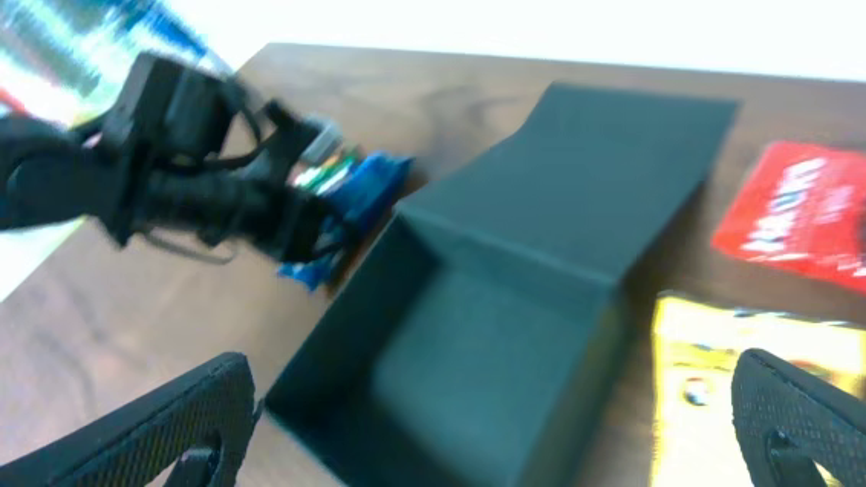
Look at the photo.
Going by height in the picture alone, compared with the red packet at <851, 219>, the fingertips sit lower.
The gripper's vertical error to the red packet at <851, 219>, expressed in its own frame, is 6.6 cm down.
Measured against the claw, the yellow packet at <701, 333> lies right.
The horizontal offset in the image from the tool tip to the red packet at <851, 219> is 23.4 cm right.
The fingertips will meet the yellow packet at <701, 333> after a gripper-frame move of 13.7 cm right, 13.2 cm down and 18.4 cm forward.
